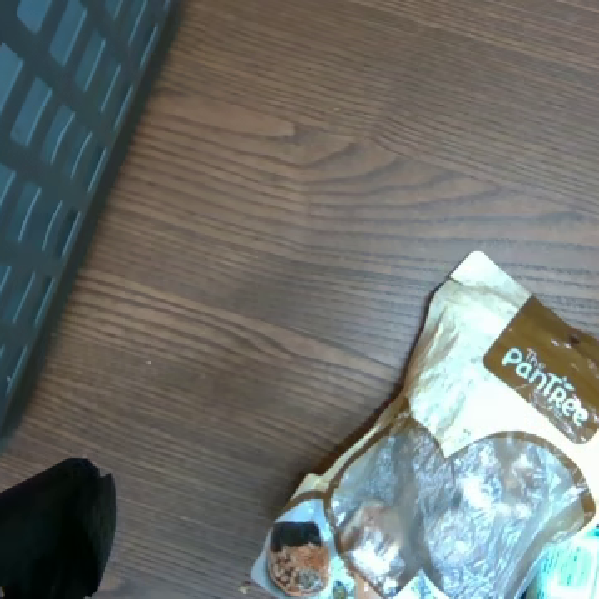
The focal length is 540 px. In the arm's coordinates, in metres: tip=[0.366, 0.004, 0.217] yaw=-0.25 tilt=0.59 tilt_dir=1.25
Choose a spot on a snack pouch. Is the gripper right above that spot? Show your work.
Snack pouch: pixel (528, 433)
Going straight down, the gripper lands at: (346, 407)
Error right in the image: about 0.096 m
Error up in the image: about -0.011 m
Image right, in the arm's axes = (cos(yaw), sin(yaw)) = (cos(-0.25), sin(-0.25)) = (0.969, -0.247)
Image up, in the arm's axes = (-sin(yaw), cos(yaw)) = (0.247, 0.969)
Move = error right * image right + error up * image up = 0.096 * (0.969, -0.247) + (-0.011) * (0.247, 0.969) = (0.090, -0.034) m
Target = tip + move = (0.366, 0.004) + (0.090, -0.034) = (0.456, -0.030) m
Distance to move = sqrt(0.090^2 + (-0.034)^2) = 0.096 m
Lined up (within 0.02 m)? 0.096 >= 0.02, so no
